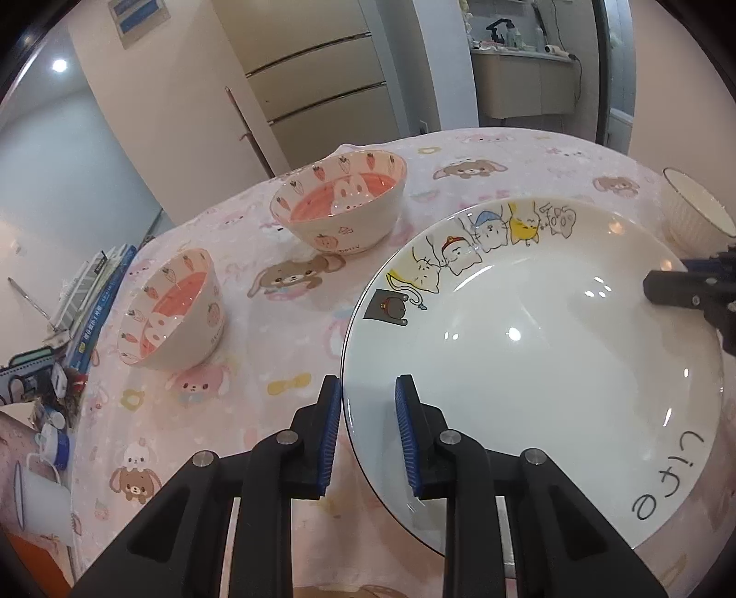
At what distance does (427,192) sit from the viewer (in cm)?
26.8

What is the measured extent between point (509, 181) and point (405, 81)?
1482 mm

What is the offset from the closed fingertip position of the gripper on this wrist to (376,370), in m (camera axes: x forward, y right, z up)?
(0.006, 0.004, 0.006)

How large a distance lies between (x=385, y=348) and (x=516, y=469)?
93 mm

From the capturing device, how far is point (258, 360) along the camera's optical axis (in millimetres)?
203

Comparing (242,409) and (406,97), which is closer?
(242,409)

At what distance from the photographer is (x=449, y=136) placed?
0.367 metres

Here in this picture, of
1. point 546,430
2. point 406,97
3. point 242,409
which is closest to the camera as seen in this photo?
point 546,430

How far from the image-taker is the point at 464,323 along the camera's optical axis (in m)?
0.163

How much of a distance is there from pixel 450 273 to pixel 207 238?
356 millimetres

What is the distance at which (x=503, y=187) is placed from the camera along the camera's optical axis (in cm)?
25.8

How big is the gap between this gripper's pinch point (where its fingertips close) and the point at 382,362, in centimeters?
1.6

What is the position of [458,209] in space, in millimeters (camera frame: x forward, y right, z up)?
(247, 86, 96)

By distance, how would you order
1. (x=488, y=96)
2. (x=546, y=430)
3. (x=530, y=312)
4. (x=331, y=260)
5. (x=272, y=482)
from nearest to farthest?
(x=272, y=482) → (x=546, y=430) → (x=530, y=312) → (x=331, y=260) → (x=488, y=96)

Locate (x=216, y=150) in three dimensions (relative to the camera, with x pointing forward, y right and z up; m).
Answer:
(1.269, -0.868, 0.924)

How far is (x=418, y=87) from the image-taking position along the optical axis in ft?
3.687

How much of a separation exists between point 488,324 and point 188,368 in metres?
0.230

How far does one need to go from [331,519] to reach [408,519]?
0.223 feet

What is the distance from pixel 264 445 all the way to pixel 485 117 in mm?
1772

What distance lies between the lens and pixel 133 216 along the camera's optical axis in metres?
2.336

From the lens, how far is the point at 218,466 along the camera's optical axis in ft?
0.201

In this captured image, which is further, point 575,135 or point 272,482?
point 575,135

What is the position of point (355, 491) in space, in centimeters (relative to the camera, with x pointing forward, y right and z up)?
(13.1, -0.7, -9.9)

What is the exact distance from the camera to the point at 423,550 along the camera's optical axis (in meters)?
0.104

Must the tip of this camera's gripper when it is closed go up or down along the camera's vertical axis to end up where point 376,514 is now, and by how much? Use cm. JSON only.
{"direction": "down", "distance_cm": 7.4}

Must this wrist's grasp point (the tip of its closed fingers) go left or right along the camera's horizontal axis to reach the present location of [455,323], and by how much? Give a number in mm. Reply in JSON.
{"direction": "right", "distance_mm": 53}

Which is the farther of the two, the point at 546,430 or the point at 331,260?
the point at 331,260
